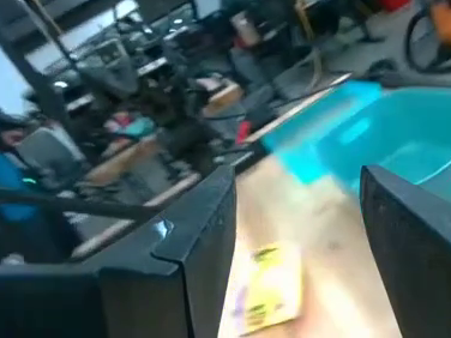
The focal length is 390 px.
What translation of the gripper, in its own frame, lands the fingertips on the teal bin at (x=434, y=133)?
right by 183mm, down by 121mm, forward by 332mm
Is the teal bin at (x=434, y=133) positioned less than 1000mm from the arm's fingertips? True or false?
true
